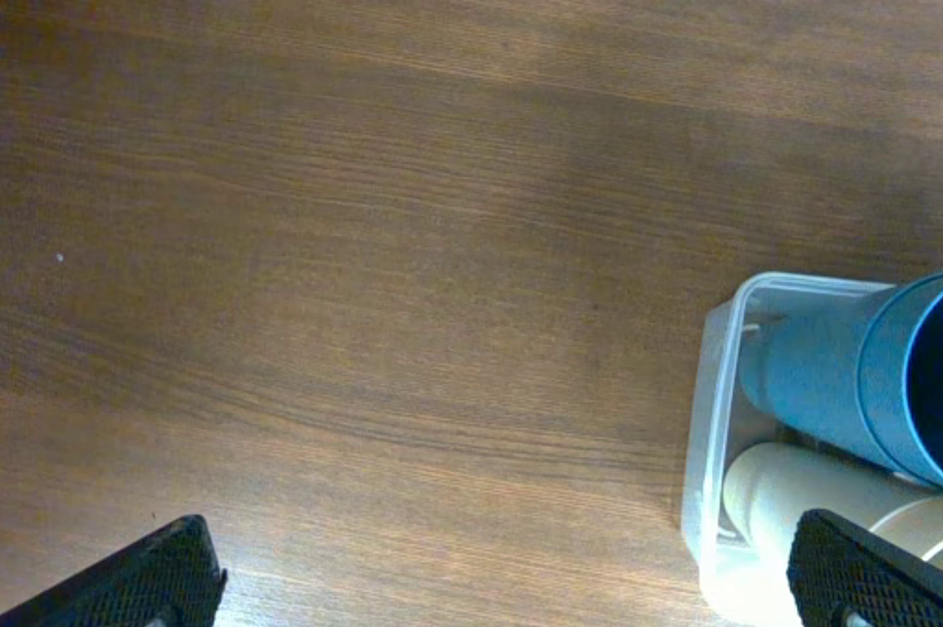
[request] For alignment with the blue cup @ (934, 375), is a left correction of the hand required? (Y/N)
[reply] N.
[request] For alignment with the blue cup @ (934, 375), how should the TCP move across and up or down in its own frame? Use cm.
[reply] Right by 20.4 cm; down by 7.2 cm.
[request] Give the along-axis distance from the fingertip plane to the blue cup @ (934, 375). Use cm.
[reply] Approx. 17.7 cm.
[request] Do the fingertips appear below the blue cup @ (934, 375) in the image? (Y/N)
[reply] Y.
